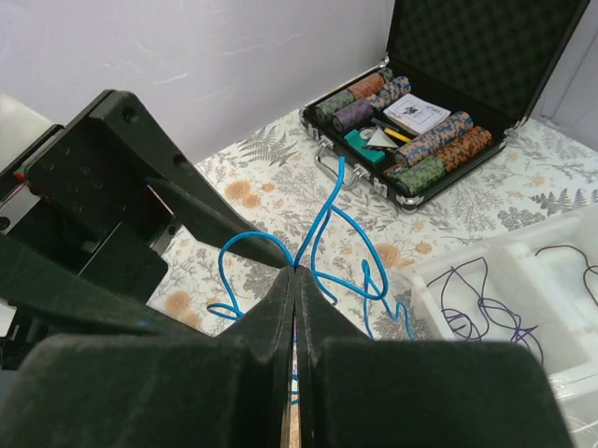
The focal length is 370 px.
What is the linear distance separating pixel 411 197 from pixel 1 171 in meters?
0.47

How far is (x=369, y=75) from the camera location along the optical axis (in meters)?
0.70

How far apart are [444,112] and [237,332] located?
635mm

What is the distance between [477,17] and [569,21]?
13.2cm

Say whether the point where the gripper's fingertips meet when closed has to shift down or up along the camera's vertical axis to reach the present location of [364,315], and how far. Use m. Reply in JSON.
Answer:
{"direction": "down", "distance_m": 0.091}

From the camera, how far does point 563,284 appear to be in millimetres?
441

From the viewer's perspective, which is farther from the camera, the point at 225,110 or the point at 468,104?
the point at 225,110

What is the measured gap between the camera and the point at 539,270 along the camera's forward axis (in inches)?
14.96

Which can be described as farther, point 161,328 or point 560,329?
point 560,329

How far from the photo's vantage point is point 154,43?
0.58 metres

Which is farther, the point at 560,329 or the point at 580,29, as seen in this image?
the point at 580,29

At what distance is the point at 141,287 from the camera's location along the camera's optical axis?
0.21m

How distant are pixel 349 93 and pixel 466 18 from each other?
0.21m

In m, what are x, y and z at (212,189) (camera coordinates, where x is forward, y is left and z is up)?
(0.195, 0.046, 0.020)

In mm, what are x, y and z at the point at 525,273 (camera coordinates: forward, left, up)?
(382, -238, -47)

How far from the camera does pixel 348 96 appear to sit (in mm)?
671

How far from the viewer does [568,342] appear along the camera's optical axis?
1.132 ft

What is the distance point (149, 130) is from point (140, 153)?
1.4cm

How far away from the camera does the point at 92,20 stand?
51.7cm

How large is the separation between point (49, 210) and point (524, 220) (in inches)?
21.48

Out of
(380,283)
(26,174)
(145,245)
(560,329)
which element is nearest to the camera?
(26,174)

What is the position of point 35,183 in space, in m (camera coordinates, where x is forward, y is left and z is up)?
(0.154, 0.111, 0.019)

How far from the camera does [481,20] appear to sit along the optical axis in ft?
1.79

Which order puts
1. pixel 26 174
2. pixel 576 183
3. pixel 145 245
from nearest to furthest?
pixel 26 174, pixel 145 245, pixel 576 183

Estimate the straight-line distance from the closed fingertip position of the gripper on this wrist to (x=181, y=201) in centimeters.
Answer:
7.9

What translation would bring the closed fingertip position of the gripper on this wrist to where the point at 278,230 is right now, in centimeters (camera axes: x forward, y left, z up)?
(42.5, 3.0, 1.6)

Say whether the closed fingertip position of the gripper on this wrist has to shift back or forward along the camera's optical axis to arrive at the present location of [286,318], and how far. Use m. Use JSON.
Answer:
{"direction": "back", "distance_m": 0.058}
